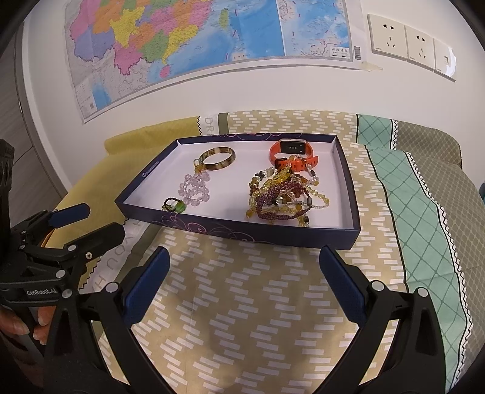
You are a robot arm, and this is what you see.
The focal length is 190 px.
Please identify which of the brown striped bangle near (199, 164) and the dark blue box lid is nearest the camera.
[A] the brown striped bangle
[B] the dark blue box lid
B
